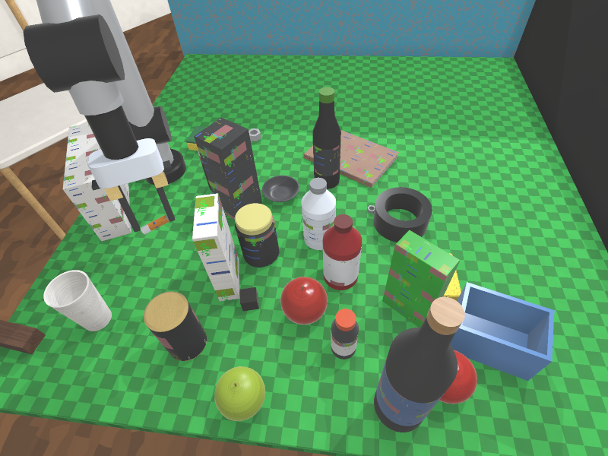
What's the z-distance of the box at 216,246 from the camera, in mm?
Close to 579mm.
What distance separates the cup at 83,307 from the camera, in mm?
It's roughly 611mm from the lens.
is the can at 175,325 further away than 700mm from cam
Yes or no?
No
